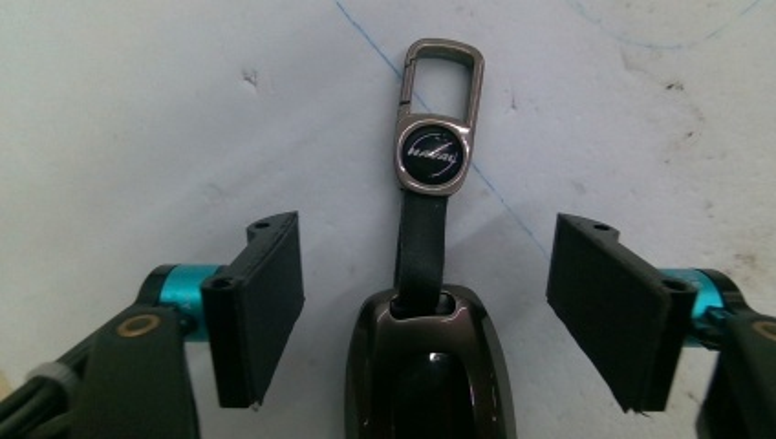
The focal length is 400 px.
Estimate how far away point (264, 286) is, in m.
0.071
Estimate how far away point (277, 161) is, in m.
0.109
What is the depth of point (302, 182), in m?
0.109
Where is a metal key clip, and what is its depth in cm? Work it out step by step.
Pixel: (434, 136)
Opposite edges: (400, 112), (474, 122)
Apparent size = √((474 - 400)² + (122 - 112)²) = 75 px
True size ≈ 2.0 cm
Depth = focal length · true size / apparent size = 400 · 2.0 / 75 = 10.7 cm
